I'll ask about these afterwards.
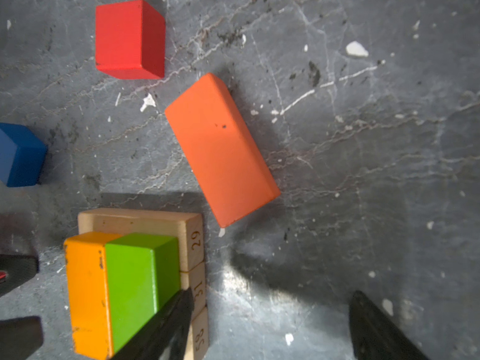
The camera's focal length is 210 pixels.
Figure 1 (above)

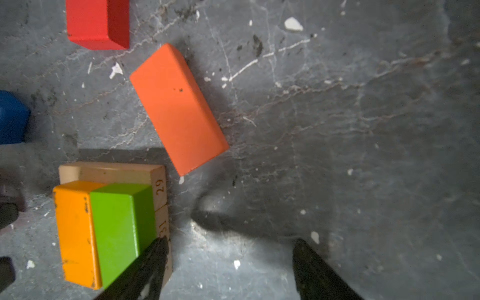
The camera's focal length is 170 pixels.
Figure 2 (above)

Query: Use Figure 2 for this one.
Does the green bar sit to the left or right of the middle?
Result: left
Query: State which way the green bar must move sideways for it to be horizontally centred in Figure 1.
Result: right
